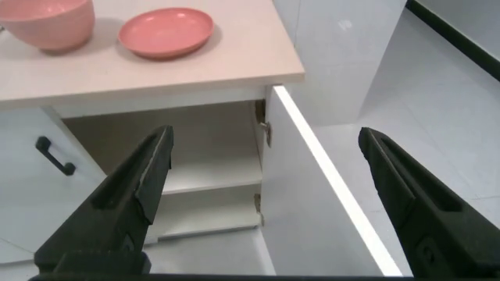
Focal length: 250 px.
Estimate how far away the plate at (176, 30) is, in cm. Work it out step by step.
Real span ≈ 16.4 cm
Edge pixels: (121, 43), (213, 23)
Apparent span = sqrt((213 - 121)^2 + (43 - 23)^2) = 94 px
Depth = focal length * real span / apparent span = 250 * 16.4 / 94 = 43.6 cm
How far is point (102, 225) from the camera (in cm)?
6.8
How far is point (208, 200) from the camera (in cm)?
94.6
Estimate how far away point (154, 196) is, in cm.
9.5
